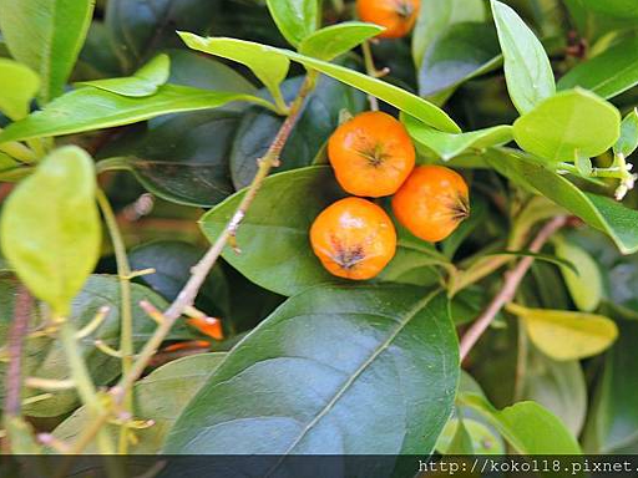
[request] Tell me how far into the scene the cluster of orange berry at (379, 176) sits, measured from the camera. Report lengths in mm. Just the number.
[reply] 139
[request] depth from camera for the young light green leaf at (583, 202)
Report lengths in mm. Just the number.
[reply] 128
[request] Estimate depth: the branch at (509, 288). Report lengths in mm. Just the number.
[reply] 173
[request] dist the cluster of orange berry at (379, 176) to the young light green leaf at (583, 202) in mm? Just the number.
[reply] 26
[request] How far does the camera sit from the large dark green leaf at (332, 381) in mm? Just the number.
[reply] 138
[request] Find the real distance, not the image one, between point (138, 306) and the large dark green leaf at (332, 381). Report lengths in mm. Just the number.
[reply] 30
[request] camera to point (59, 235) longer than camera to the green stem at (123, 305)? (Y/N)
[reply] N.
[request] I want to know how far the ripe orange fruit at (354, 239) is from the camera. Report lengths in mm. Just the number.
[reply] 139
